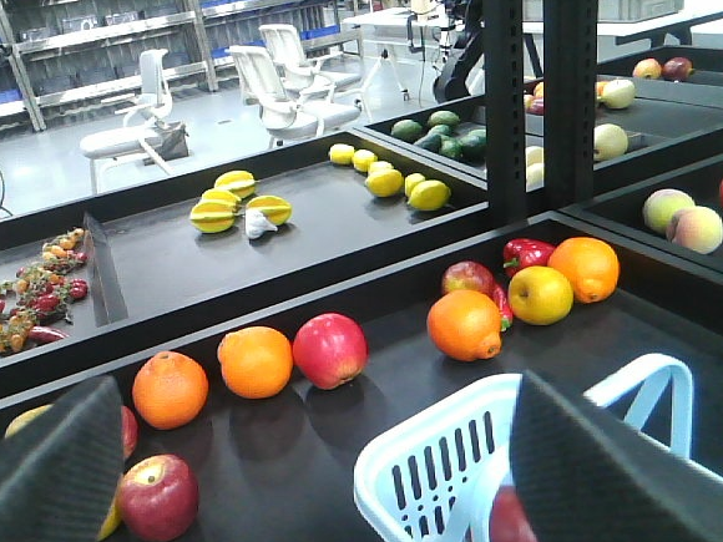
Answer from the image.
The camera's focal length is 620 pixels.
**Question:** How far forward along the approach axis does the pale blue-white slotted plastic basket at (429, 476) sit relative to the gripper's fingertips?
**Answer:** Something like 31.9cm.

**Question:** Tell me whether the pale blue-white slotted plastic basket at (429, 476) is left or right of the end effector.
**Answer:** It's right for the pale blue-white slotted plastic basket at (429, 476).

